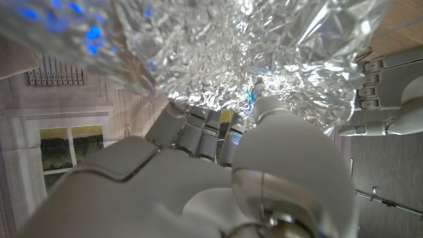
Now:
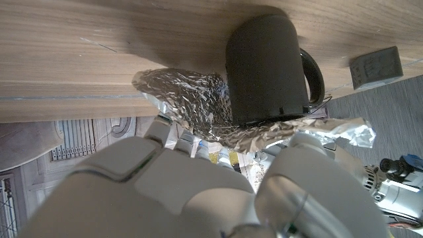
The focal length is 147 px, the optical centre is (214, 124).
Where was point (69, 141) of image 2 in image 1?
[50, 65]
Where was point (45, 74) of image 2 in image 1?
out of view
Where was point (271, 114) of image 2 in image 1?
moved
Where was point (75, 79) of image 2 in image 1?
out of view
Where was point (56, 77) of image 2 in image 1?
out of view
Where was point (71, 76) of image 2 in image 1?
out of view
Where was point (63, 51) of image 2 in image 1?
out of view
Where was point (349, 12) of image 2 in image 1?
out of view
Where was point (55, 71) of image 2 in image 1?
out of view
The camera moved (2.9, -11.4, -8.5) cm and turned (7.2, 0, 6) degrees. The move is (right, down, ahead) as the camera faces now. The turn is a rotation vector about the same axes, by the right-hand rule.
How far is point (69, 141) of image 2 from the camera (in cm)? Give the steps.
In image 1: (50, 65)
Lens distortion: small, but non-square pixels can throw off triangulation
Depth ≈ 53.7 cm
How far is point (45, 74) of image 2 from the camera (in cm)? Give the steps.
In image 1: out of view, so can't triangulate
Depth ≈ 22.9 cm
